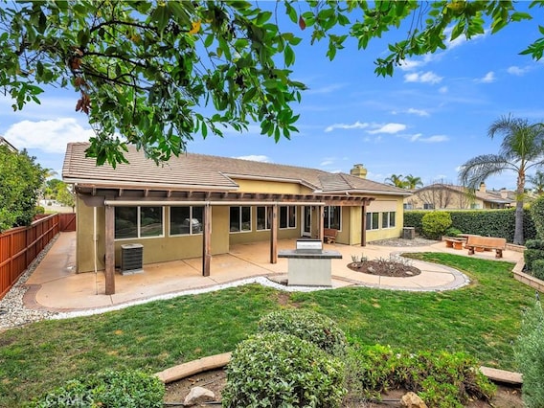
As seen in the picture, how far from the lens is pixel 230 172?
14829mm

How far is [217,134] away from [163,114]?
1.61 feet

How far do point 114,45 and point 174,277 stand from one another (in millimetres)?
7805

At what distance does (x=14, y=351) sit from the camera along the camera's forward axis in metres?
4.30

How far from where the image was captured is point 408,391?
10.6 feet

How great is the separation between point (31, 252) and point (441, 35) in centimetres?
1329

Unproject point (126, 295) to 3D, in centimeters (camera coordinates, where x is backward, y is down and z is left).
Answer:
(-718, 244, 387)

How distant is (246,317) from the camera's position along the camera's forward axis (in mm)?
5770

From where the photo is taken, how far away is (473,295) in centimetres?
779

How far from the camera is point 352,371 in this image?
2969mm

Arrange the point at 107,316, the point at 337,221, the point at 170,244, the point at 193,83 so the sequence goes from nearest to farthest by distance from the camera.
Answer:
1. the point at 193,83
2. the point at 107,316
3. the point at 170,244
4. the point at 337,221

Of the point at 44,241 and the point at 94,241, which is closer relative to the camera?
the point at 94,241

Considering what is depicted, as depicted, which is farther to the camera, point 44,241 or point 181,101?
point 44,241

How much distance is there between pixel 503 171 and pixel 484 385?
60.1 ft

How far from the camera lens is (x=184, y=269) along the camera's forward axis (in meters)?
9.89

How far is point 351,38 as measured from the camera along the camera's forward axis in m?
2.33

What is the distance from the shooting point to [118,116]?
235 cm

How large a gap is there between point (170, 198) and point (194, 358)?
17.8 feet

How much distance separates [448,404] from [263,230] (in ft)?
46.3

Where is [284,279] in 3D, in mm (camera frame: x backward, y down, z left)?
(-8886, 2448, -413)

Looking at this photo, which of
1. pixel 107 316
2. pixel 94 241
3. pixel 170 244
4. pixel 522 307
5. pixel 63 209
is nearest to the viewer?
pixel 107 316

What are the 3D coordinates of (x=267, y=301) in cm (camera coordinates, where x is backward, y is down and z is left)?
(-681, 243, 11)

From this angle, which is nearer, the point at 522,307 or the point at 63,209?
the point at 522,307
